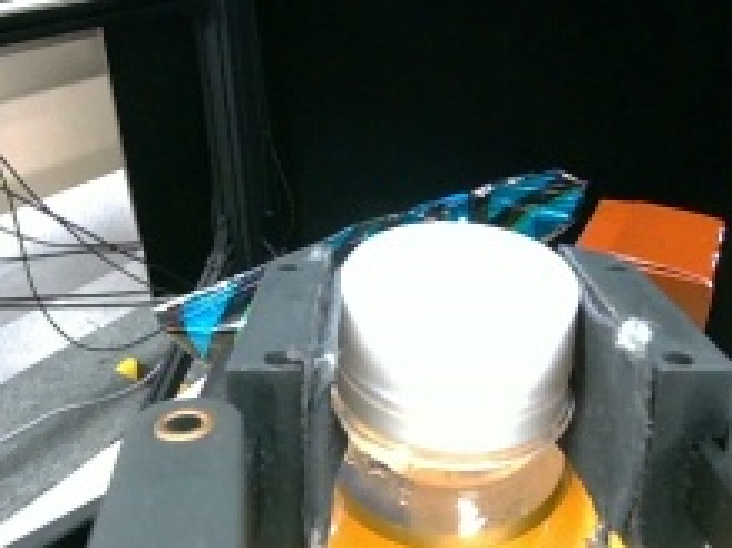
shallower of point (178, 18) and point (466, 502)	Point (466, 502).
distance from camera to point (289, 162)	1.4 m.
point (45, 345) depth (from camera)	1.7 m.
